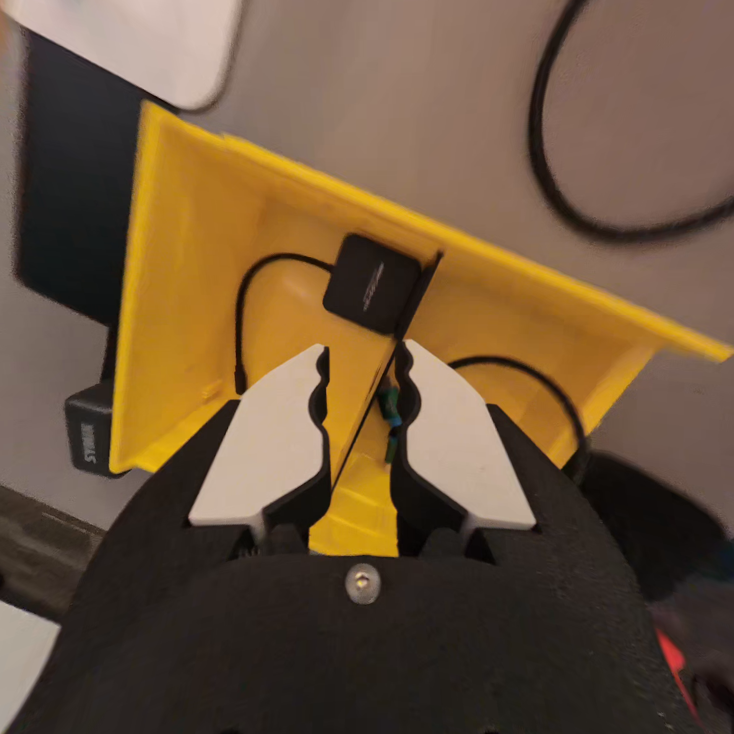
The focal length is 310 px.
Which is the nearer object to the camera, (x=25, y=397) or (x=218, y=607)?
(x=218, y=607)

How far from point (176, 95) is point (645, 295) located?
1.190 feet

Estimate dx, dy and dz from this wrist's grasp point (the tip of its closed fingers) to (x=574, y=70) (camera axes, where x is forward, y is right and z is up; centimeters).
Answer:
(4.4, 12.7, 17.2)

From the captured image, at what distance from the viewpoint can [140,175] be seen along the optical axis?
14.4cm

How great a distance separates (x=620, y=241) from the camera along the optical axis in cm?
21.2

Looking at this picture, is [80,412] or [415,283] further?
[80,412]

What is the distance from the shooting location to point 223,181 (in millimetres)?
182

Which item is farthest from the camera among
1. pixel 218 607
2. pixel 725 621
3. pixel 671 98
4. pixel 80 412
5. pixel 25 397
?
pixel 725 621

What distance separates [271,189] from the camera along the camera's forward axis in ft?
0.652

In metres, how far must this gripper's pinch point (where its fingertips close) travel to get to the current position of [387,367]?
0.068

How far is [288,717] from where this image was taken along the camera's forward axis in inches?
1.46

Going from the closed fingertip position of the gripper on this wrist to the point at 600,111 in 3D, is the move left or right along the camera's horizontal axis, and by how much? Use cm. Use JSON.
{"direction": "right", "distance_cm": 14.7}

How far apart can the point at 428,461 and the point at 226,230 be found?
0.673 feet

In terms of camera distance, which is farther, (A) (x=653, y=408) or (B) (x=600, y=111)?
(A) (x=653, y=408)

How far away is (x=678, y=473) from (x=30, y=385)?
631mm

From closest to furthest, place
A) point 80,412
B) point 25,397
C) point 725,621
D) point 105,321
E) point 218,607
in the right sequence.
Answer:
point 218,607
point 80,412
point 105,321
point 25,397
point 725,621

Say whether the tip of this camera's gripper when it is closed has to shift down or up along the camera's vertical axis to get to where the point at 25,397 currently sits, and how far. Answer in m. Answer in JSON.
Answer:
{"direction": "down", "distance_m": 0.041}

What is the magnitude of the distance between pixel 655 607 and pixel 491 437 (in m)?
1.898

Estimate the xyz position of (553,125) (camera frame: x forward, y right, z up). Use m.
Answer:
(0.198, 0.120, 0.155)

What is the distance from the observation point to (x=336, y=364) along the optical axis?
0.268 m

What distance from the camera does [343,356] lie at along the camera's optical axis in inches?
10.42

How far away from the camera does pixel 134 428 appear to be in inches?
8.04

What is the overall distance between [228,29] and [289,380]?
0.251 metres

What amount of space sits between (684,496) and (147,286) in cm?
43.4

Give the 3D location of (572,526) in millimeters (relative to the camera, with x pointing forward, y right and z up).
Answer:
(62, 41, -32)

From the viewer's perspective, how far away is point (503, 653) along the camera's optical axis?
0.139 feet

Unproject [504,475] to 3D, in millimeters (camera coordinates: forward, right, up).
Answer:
(72, 32, -25)
